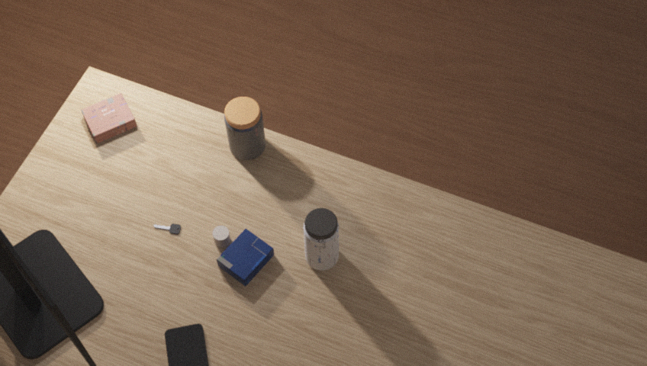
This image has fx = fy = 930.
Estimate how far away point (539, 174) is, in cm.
270.9
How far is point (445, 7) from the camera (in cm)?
303.6
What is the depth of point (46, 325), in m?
1.668
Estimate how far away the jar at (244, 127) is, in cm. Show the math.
Physical span ~ 7.1 cm
Edges: (226, 130), (263, 126)
Span in the image = sqrt((263 - 226)**2 + (130 - 126)**2) = 37 px
Distance from the camera = focal length * physical span / span in the image = 930 * 7.1 / 37 = 178.5 cm
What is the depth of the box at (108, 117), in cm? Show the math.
Physical span ~ 8.8 cm
Edges: (88, 126), (129, 109)
Span in the image = sqrt((129 - 88)**2 + (126 - 109)**2) = 44 px
Distance from the camera = focal length * physical span / span in the image = 930 * 8.8 / 44 = 186.0 cm
